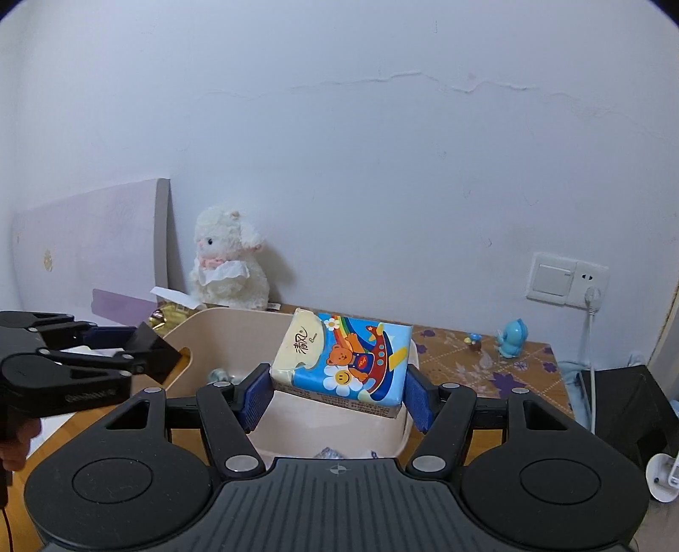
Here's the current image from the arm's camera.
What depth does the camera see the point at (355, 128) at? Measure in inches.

19.5 in

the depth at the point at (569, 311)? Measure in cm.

50.7 cm

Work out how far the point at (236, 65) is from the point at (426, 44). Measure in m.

0.371 m

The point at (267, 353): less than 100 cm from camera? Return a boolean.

true

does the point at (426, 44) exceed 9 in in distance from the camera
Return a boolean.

true

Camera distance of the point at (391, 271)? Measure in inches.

23.4 in

